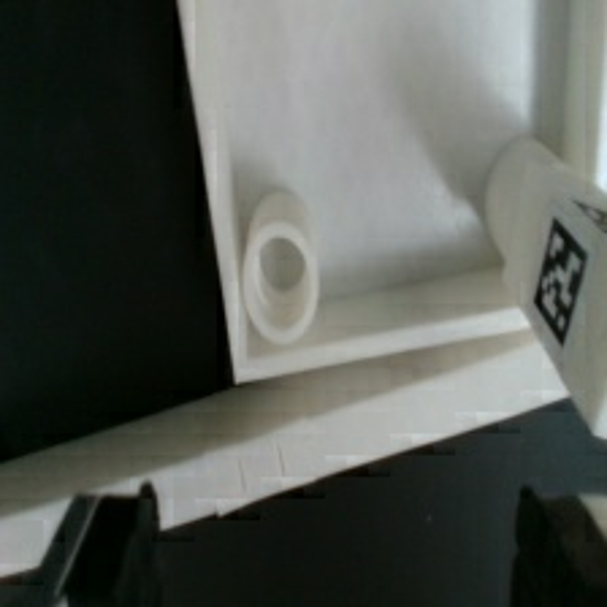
distance the surface at <326, 55> and the surface at <272, 518>
Measure in cm. Digits only. Answer: 15.1
Camera-to-surface at <326, 55> range, in cm? Digits only. Answer: 18.9
What's the distance to the surface at <413, 174> from the camera position, in cm? Digits only. Answer: 20.4
